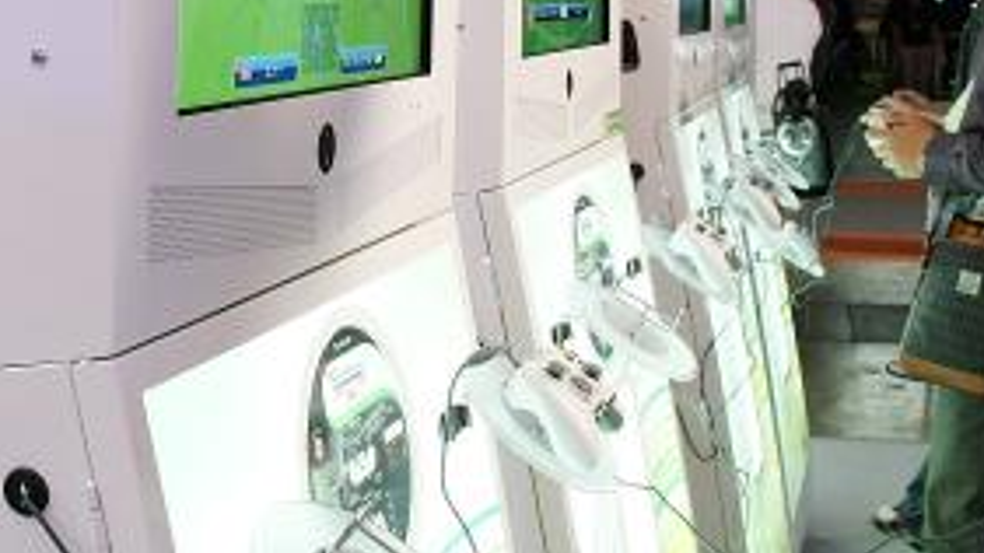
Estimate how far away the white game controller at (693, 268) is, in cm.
314.3
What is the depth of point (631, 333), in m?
2.479
